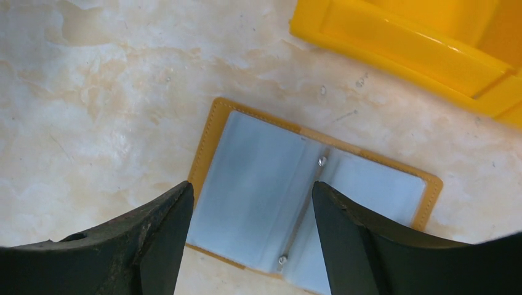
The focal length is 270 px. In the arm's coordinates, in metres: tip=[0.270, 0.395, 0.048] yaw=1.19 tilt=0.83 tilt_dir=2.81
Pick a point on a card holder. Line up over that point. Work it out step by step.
Card holder: pixel (263, 157)
Spot straight below the gripper: (257, 178)
Error right in the image ≈ 0.005 m
Error up in the image ≈ 0.014 m
Image right, in the arm's axes = (cos(yaw), sin(yaw)) = (cos(1.19), sin(1.19)) = (0.372, 0.928)
Image up, in the arm's axes = (-sin(yaw), cos(yaw)) = (-0.928, 0.372)
Move = error right · image right + error up · image up = 0.005 · (0.372, 0.928) + 0.014 · (-0.928, 0.372) = (-0.011, 0.010) m
Target = tip + move = (0.270, 0.395) + (-0.011, 0.010) = (0.259, 0.405) m
Length of the move = √((-0.011)² + 0.010²) = 0.015 m
Lined up before moving (within 0.02 m)? 0.015 < 0.02, so yes
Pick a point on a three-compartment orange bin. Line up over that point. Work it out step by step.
Three-compartment orange bin: pixel (444, 42)
Spot straight below the gripper: (257, 178)
Error right in the image ≈ 0.091 m
Error up in the image ≈ 0.071 m
Image right, in the arm's axes = (cos(yaw), sin(yaw)) = (cos(1.19), sin(1.19)) = (0.372, 0.928)
Image up, in the arm's axes = (-sin(yaw), cos(yaw)) = (-0.928, 0.372)
Move = error right · image right + error up · image up = 0.091 · (0.372, 0.928) + 0.071 · (-0.928, 0.372) = (-0.032, 0.111) m
Target = tip + move = (0.270, 0.395) + (-0.032, 0.111) = (0.238, 0.506) m
Length of the move = √((-0.032)² + 0.111²) = 0.116 m
Lined up before moving (within 0.02 m)? 0.116 ≥ 0.02, so no
